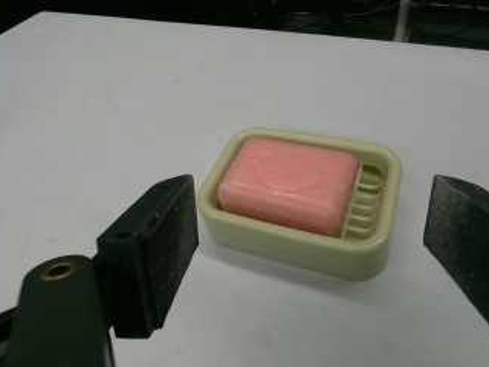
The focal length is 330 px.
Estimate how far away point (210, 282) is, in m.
0.21
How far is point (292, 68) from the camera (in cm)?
35.2
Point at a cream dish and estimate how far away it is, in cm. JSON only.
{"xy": [297, 245], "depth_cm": 19.2}
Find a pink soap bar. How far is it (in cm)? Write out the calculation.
Location: (289, 184)
Edge pixels: (227, 169), (349, 197)
Span in pixels = √((349 − 227)² + (197 − 169)²) = 125 px
Real span ≈ 7.7 cm
Distance from the camera = focal length × real span / span in pixels = 330 × 7.7 / 125 = 20.3 cm
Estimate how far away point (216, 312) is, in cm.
19.8
